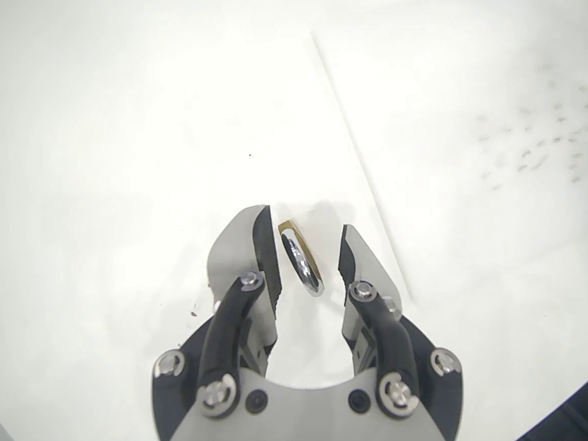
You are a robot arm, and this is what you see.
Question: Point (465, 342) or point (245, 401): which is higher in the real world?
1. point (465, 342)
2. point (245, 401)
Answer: 2

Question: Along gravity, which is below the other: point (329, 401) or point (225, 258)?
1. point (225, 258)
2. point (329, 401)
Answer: 1

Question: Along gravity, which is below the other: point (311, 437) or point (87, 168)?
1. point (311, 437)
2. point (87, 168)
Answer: 2

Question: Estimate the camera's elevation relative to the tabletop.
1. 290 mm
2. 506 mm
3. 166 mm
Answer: 3

